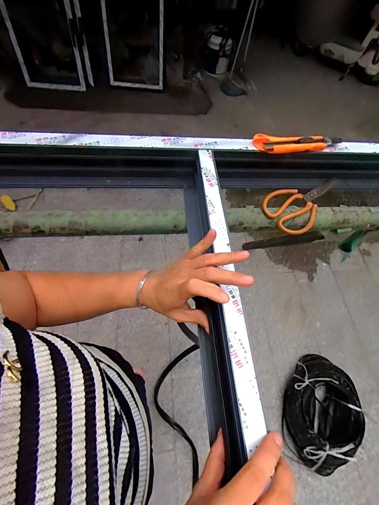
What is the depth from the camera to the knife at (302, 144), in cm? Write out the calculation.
Edge pixels: (252, 139), (340, 142)
Physical size parallel to the image plane ~ 16.8 cm
Apparent size = sqrt((340 - 252)**2 + (142 - 139)**2) = 88 px
Focal length ~ 240 px
Distance = focal length * physical size / apparent size = 240 * 16.8 / 88 = 45.8 cm
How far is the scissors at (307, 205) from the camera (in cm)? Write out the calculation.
Edge pixels: (262, 201), (331, 187)
Physical size parallel to the image plane ~ 14.3 cm
Apparent size = sqrt((331 - 262)**2 + (201 - 187)**2) = 70 px
Distance = focal length * physical size / apparent size = 240 * 14.3 / 70 = 49.0 cm
